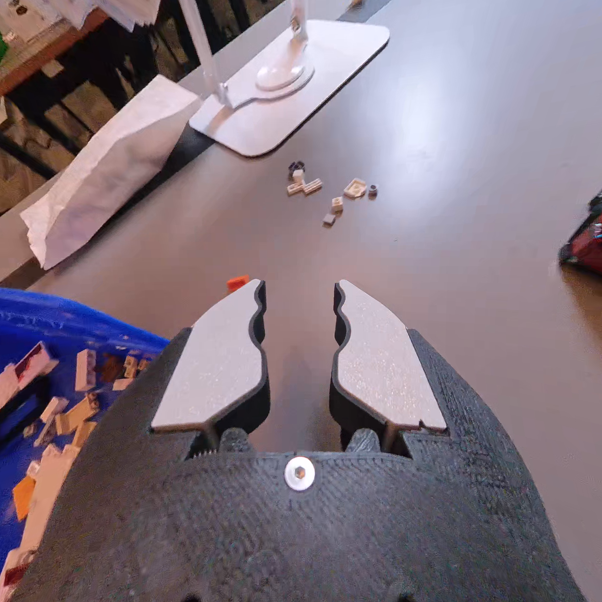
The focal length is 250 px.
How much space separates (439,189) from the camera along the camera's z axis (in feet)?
0.627

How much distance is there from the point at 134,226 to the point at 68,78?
4.994ft

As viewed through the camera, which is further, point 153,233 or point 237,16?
point 237,16

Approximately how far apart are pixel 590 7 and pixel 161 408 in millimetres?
432

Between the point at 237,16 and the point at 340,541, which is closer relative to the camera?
the point at 340,541

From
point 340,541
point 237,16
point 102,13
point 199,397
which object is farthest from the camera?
point 237,16

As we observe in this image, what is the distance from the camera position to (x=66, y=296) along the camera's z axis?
0.863ft

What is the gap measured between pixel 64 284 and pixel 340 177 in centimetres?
30.6

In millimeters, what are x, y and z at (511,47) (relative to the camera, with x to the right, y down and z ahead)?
(189, -228, 228)

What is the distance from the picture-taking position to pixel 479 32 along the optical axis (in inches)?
9.75

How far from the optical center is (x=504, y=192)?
17.6cm

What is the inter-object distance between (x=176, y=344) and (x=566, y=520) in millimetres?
177

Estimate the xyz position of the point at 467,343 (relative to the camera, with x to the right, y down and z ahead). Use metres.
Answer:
(0.096, 0.024, 0.146)

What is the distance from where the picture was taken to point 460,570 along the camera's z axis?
3.9cm

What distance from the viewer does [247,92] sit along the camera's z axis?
31.1cm

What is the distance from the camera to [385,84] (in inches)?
10.08

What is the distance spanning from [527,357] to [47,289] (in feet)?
1.392

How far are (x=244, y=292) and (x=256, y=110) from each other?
0.286 meters

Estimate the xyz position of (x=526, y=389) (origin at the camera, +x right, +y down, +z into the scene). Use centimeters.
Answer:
(11.6, 4.5, 13.0)

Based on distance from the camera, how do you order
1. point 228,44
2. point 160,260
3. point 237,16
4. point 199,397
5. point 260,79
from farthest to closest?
1. point 237,16
2. point 228,44
3. point 260,79
4. point 160,260
5. point 199,397

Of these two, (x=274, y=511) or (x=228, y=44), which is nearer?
(x=274, y=511)

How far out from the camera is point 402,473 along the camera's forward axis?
50 mm

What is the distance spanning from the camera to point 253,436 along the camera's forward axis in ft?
0.519
